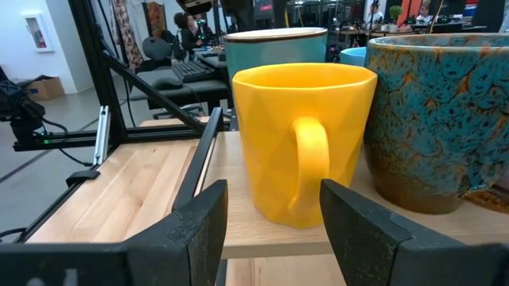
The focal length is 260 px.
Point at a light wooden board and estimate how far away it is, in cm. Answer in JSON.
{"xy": [258, 238], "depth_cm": 17.0}
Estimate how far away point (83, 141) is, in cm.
67.2
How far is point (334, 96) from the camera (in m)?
0.129
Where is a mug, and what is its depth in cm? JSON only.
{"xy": [303, 110], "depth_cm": 13.1}
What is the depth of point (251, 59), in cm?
21.4
